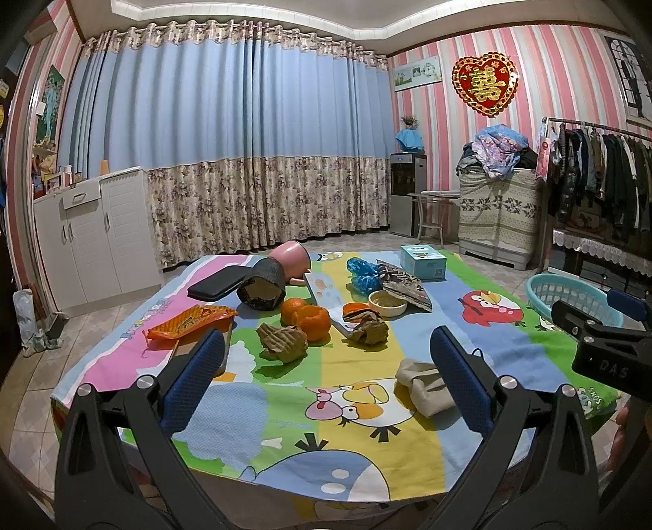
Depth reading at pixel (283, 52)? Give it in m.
Around 2.1 m.

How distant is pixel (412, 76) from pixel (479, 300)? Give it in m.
Around 3.4 m.

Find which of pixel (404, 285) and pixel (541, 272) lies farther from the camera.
Pixel (541, 272).

